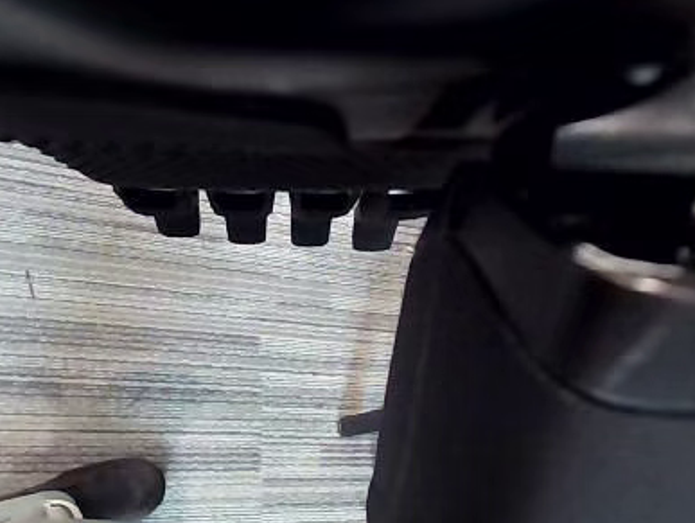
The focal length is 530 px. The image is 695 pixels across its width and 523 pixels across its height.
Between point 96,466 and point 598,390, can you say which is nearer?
point 598,390

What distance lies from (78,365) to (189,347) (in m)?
0.11

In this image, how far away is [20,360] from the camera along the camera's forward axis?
1.580 ft

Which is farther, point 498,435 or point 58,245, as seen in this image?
point 58,245

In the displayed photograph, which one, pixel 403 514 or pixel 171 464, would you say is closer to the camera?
pixel 403 514

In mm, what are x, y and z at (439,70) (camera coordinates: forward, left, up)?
(50, -8, 17)

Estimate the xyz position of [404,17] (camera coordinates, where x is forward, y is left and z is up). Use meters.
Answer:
(0.047, -0.005, 0.020)

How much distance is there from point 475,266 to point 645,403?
0.02 m

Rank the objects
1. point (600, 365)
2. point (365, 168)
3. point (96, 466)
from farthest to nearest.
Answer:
point (96, 466) → point (365, 168) → point (600, 365)

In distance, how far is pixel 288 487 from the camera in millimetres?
560

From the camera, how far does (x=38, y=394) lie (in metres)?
0.48

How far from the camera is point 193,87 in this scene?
5.0cm

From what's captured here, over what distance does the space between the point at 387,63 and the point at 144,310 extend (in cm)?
54.4

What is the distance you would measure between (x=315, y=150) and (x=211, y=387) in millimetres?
533

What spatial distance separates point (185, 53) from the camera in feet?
0.16

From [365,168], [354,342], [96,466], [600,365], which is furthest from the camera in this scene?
[354,342]

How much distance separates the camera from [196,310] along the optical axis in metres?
0.57

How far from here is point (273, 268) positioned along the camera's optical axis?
618 mm

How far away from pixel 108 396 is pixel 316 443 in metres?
0.23

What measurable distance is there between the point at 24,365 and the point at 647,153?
55.7 centimetres

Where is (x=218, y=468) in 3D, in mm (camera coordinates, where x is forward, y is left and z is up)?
(534, 135, -215)

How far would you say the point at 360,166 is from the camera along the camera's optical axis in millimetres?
62

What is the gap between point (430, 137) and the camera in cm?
5.5
